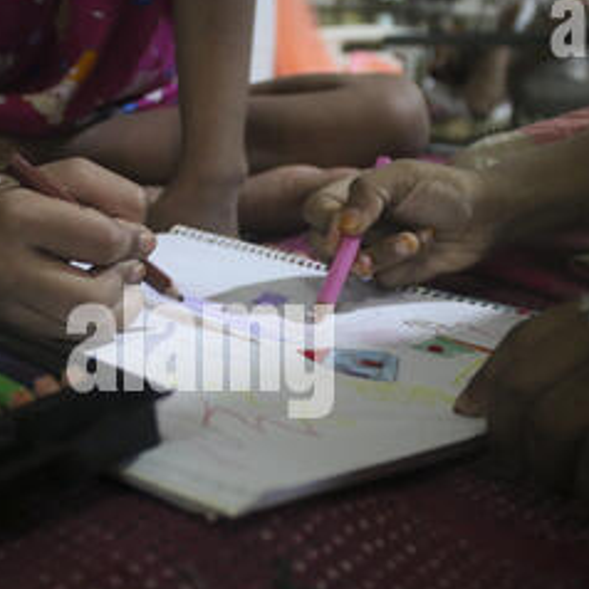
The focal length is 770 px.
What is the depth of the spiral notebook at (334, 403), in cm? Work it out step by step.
Edges: (117, 346), (496, 344)
Physical size ≈ 17.3 cm
Size in pixels = √((496 - 117)² + (346 - 344)²) = 379 px
Depth = focal length · physical size / size in pixels = 770 · 17.3 / 379 = 35.1 cm
